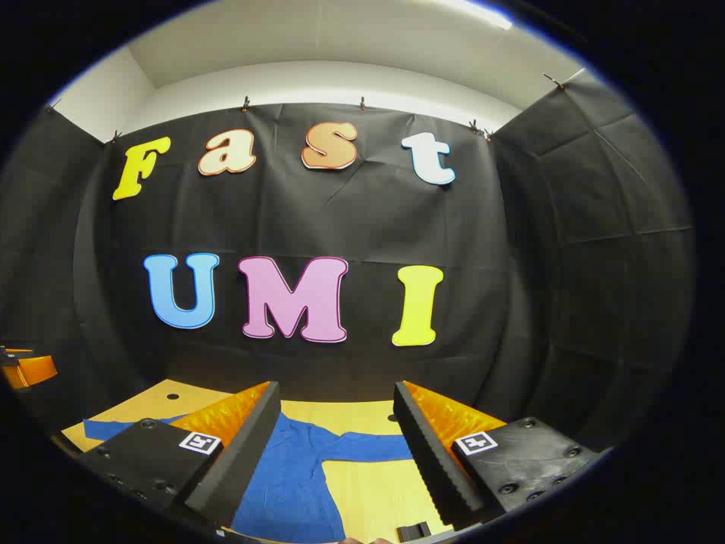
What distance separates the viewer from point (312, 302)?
0.754m

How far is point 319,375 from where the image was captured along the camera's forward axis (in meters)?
0.779

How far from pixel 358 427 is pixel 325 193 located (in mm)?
867

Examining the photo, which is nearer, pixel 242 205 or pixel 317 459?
pixel 317 459

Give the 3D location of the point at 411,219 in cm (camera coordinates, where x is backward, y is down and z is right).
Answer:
(-78.7, -19.9, 16.6)

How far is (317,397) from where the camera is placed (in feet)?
2.590

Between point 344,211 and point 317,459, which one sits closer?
point 317,459

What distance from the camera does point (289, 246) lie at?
0.741 metres

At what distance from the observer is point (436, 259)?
0.808m

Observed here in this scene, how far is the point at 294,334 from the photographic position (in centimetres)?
75.7

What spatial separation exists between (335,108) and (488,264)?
89.2 centimetres

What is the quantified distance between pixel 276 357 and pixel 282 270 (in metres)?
0.344

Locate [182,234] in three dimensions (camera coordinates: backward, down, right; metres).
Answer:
(-0.674, -0.157, -0.629)

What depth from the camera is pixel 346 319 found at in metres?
0.771

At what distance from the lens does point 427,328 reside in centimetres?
81.1

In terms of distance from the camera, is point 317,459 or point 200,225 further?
point 200,225

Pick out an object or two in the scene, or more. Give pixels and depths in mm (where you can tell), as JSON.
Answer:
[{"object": "sleeve", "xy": [371, 448], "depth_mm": 504}, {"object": "table", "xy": [371, 491]}]

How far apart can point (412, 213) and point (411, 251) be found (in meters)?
0.145
